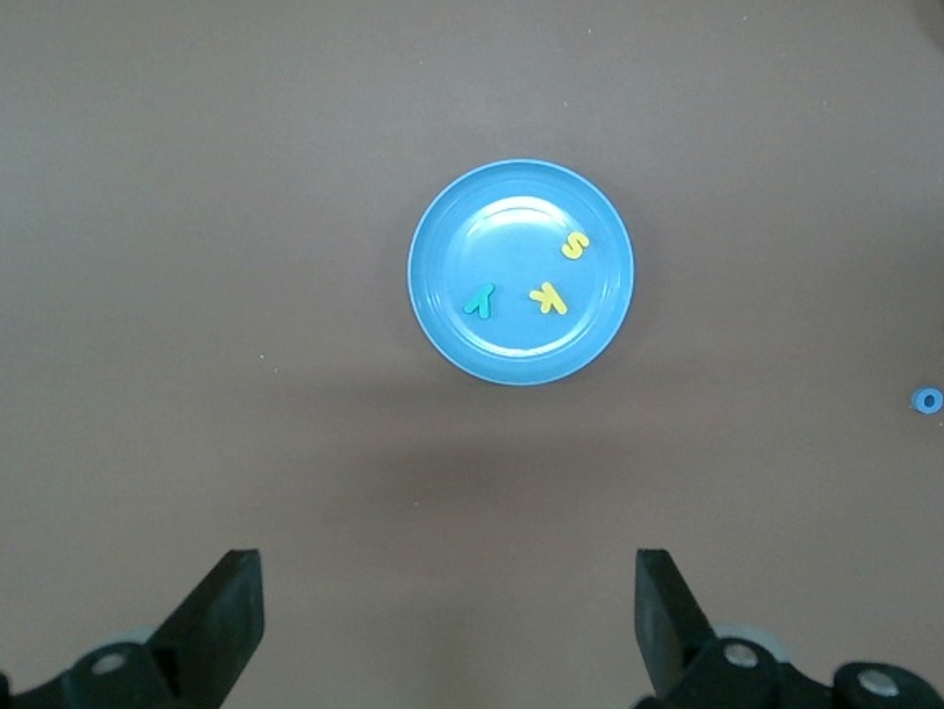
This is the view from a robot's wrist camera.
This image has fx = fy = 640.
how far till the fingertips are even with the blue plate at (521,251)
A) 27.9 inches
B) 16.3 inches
B) 16.3 inches
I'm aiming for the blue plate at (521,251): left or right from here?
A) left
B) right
B) right
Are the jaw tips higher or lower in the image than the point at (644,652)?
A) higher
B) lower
A) higher
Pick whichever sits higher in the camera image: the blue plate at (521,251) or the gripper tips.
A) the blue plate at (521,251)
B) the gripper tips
A) the blue plate at (521,251)
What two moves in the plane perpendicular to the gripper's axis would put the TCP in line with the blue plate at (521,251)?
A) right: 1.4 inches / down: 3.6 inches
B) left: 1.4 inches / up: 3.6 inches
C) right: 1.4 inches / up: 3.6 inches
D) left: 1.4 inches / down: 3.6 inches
C) right: 1.4 inches / up: 3.6 inches
